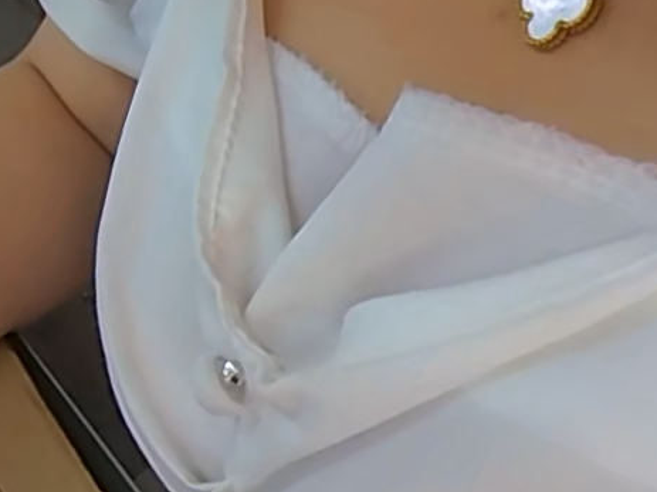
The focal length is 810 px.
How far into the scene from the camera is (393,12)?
16.7 cm

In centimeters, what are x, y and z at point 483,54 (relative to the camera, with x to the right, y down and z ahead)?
(2.7, -3.4, 15.2)

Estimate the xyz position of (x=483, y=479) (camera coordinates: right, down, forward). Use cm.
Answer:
(1.9, 3.0, 10.6)

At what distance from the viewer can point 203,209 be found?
147 millimetres

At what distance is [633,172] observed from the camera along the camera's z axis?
10.6 cm

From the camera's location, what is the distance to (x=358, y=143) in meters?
0.155

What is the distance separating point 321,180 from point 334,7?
0.142 ft

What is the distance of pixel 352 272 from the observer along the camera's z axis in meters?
0.132

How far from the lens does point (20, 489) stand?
23.4cm

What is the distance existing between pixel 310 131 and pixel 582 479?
3.38 inches

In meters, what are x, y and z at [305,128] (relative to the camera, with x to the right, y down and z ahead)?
(-0.005, -0.023, 0.160)

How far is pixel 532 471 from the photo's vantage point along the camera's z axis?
0.336 ft

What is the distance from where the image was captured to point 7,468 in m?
0.242

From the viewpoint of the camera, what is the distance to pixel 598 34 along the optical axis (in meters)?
0.138
